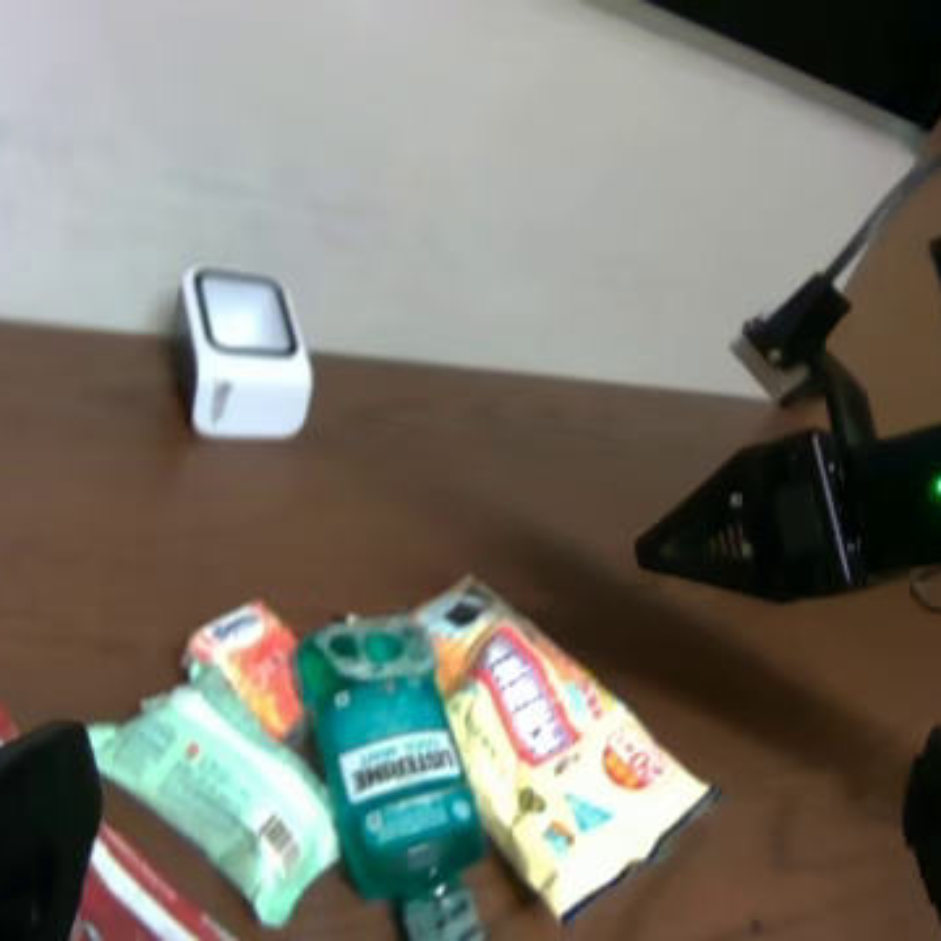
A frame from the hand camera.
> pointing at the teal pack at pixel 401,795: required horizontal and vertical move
left: 4.4 cm, down: 23.8 cm
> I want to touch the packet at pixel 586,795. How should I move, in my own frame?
right: 4.7 cm, down: 27.1 cm, forward: 24.9 cm
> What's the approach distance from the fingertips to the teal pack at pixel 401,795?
21.9 cm
